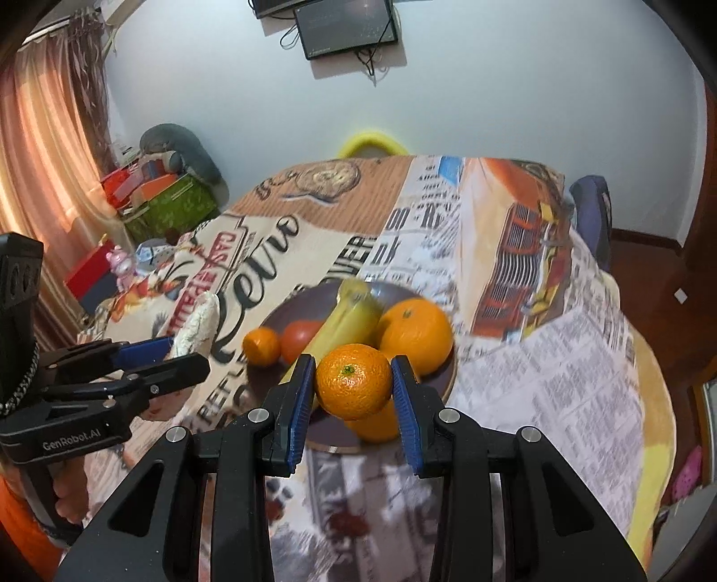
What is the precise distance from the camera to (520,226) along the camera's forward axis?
322mm

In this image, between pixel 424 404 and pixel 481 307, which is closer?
pixel 424 404

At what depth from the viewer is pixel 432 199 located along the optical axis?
0.412 metres

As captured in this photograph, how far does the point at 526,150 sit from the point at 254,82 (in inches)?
51.98

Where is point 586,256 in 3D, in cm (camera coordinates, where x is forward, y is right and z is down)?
(29.5, 34.8, -5.9)

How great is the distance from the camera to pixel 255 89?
1.015 m

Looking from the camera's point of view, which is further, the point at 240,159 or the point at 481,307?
the point at 240,159

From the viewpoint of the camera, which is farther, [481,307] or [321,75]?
[321,75]

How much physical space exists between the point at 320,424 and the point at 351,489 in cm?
6.0

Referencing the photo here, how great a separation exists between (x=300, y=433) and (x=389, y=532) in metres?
0.146

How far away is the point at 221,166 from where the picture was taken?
4.473ft

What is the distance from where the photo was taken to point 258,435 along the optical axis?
0.070 metres

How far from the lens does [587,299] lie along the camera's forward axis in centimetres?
23.4

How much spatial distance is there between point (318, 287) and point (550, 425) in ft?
0.907

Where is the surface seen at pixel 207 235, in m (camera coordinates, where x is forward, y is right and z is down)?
(0.446, -0.258, -0.110)

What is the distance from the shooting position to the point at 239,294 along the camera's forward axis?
355 millimetres

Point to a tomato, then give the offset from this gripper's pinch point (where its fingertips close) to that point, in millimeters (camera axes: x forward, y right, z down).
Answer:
(300, 338), offset (100, -43, -1)

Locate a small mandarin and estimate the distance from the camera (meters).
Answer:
(353, 380), 0.102 meters

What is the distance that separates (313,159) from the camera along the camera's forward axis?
4.114ft

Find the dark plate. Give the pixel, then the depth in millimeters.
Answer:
(305,308), 301 millimeters
